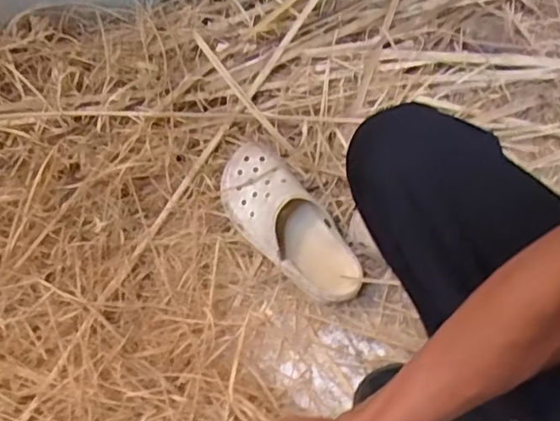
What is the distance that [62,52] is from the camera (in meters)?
0.957

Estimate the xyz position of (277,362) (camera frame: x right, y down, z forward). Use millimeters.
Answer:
(-3, 207, 801)

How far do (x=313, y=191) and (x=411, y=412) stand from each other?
505mm

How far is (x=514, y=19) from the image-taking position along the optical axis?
1.038 meters

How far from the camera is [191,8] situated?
104.1 centimetres

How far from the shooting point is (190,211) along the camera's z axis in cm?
86.7

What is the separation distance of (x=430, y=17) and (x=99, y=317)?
0.723m

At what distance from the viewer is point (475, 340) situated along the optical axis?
1.316 feet

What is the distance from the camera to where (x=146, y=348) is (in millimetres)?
789

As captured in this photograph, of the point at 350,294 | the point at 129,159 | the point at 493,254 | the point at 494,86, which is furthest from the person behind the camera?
the point at 494,86

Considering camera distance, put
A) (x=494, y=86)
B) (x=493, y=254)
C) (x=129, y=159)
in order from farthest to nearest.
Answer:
(x=494, y=86) > (x=129, y=159) > (x=493, y=254)

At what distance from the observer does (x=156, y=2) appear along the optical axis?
1047mm

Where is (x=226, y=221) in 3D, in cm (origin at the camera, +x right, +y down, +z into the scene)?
(-7.8, 1.7, 86.9)

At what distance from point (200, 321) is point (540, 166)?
55.6cm

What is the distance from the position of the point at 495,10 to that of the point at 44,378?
93.0cm

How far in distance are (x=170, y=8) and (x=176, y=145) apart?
0.317 m

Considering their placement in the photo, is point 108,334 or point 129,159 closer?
point 108,334

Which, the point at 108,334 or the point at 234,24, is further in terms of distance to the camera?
the point at 234,24

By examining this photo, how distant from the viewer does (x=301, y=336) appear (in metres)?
0.811

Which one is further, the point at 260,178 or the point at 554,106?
the point at 554,106

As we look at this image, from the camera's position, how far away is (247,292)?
0.833 metres

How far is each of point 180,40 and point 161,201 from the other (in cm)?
30.8

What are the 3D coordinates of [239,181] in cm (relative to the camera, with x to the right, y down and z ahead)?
(-5.7, -4.1, 83.1)
